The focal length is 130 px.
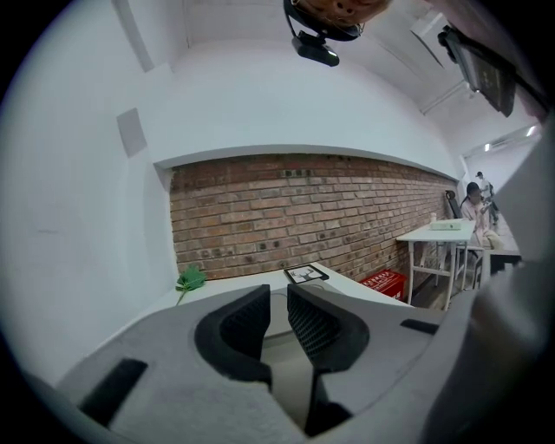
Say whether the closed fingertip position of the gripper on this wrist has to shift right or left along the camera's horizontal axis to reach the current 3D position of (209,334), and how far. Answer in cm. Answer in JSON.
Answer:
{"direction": "left", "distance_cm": 3.8}

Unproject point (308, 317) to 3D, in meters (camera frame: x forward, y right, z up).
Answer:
(0.077, 0.021, -0.068)

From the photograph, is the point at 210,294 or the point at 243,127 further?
the point at 243,127

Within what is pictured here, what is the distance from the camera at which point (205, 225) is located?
0.670 meters

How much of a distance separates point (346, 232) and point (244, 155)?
0.819 m

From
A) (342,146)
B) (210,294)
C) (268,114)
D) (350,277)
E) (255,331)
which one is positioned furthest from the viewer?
(350,277)

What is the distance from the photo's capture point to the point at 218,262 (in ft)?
2.177

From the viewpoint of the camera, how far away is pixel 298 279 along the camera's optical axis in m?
0.518

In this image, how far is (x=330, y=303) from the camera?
7.2cm

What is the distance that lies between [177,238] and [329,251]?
909 mm

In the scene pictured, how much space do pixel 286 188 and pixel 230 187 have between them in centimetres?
33.0

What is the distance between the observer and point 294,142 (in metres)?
0.639

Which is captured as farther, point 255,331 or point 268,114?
point 268,114

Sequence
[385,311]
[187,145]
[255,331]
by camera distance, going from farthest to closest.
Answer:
[187,145], [255,331], [385,311]

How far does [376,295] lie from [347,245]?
0.531 meters

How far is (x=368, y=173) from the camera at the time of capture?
90.0cm

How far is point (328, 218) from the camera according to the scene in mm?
794

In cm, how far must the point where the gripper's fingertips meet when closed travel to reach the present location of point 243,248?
62.3

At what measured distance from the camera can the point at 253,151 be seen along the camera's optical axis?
2.149ft

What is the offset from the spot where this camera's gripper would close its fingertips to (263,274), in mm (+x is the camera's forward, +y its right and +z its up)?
(565, -84, -242)

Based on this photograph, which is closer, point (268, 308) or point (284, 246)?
point (268, 308)

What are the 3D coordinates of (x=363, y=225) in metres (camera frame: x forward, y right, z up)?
(0.838, 0.622, -0.042)

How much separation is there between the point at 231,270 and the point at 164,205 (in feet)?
1.724

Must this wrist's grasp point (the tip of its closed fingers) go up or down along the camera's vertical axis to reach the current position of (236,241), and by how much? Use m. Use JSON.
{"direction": "down", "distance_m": 0.064}

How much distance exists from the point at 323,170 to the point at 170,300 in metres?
1.093

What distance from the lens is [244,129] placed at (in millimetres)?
596

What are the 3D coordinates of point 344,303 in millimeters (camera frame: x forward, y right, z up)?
(69, 43, -53)
